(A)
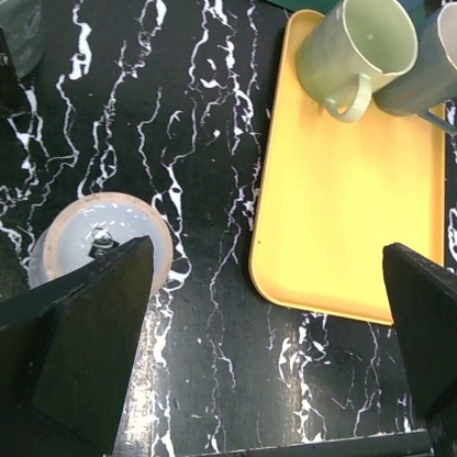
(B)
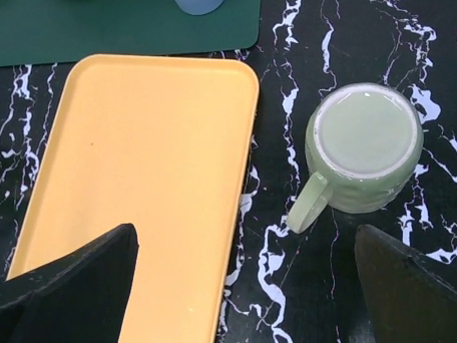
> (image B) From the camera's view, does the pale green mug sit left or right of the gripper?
Right.
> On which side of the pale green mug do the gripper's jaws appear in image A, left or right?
Left.
